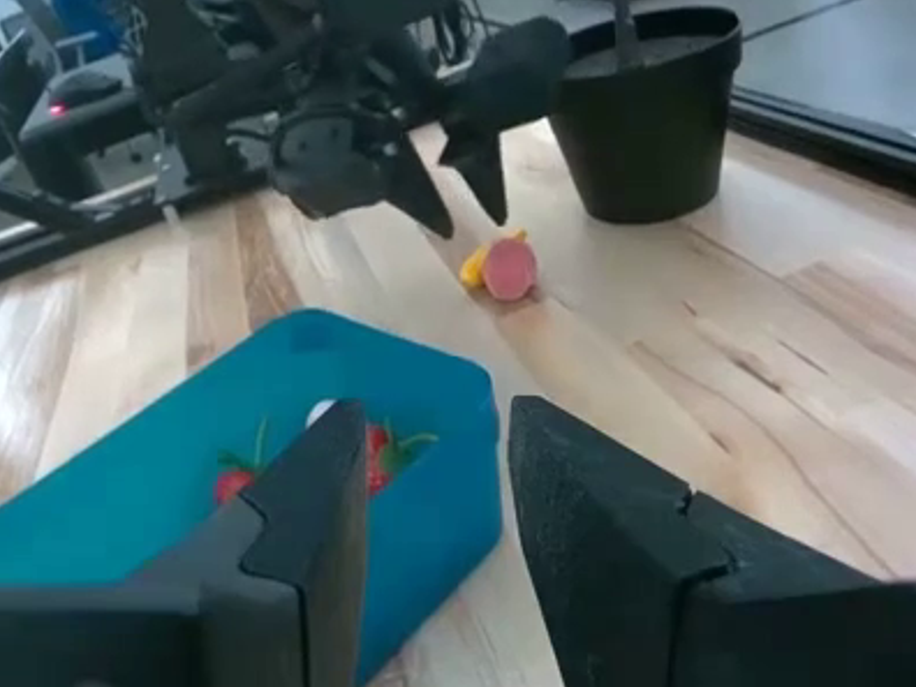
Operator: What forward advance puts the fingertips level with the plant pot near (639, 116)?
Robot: Looks like 32.0cm.
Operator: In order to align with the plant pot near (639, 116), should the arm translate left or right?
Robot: Right!
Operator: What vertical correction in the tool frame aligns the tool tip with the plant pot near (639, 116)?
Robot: Moving 0.3cm up aligns it.
